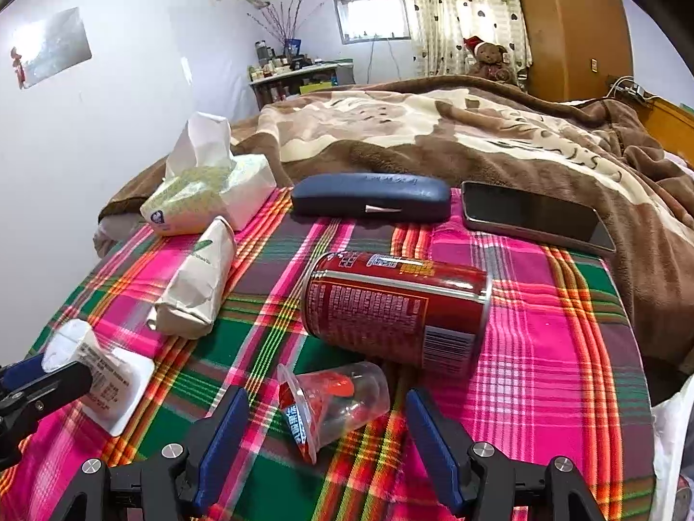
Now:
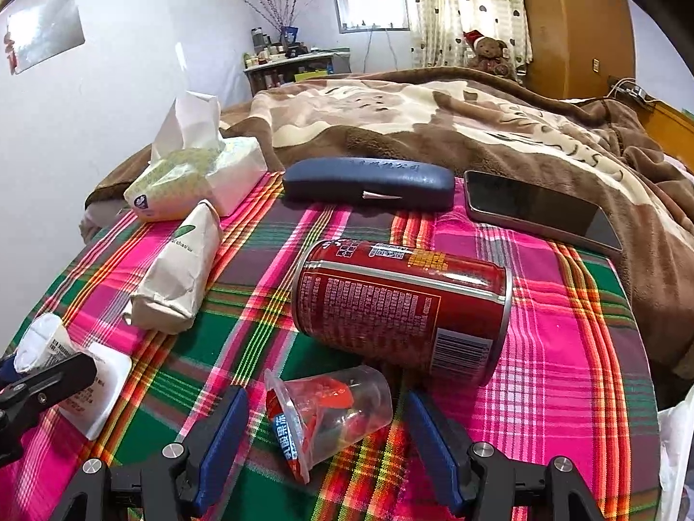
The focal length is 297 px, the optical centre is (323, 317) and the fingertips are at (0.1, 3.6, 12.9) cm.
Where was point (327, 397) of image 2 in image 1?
[332, 387]
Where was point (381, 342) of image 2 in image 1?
[378, 340]
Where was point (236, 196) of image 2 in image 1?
[248, 212]
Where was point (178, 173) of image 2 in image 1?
[192, 191]
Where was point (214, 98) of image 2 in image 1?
[225, 120]
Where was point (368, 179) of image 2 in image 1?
[370, 194]
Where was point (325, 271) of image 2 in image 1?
[329, 279]
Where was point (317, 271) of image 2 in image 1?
[323, 279]
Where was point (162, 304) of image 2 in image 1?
[184, 311]
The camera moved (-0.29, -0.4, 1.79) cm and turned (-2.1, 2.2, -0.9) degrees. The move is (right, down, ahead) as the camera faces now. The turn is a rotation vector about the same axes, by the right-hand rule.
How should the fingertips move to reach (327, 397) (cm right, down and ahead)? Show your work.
Same point in image 1: (332, 387)
Lens distortion: too large to triangulate
Depth by eye ≈ 9.9 cm
Right of the camera = (x - centre x) · depth / focal length = (327 - 323) · 9.9 / 297 = 0.1 cm
Down from the camera = (y - centre y) · depth / focal length = (397 - 317) · 9.9 / 297 = 2.7 cm
Offset = (right, down, depth) - fingertips = (0.1, 2.7, 9.9) - (0.1, 3.6, 12.9) = (0.0, -0.9, -3.0) cm
Between the fingers? maybe
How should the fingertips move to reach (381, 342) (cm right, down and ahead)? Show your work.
Same point in image 1: (378, 340)
Lens distortion: small
With the camera's turn undone = (378, 340) rotated by (2.1, -2.2, 0.9) degrees = (366, 330)
Parallax in x = 366 - 381 = -15 px
Pixels from centre = 366 - 323 = 43 px
Depth = (focal length · move right - pixels from centre · move ahead) / parallax = (297 · (-0.29) - 43 · 1.79) / (-15) = (-86.13 - 76.97) / (-15) = -163.1 / (-15) = 10.9 cm
Right of the camera = (x - centre x) · depth / focal length = (381 - 323) · 10.9 / 297 = 2.1 cm
Down from the camera = (y - centre y) · depth / focal length = (342 - 317) · 10.9 / 297 = 0.9 cm
Offset = (right, down, depth) - fingertips = (2.1, 0.9, 10.9) - (0.1, 3.6, 12.9) = (2.0, -2.7, -2.0) cm
Between the fingers? no
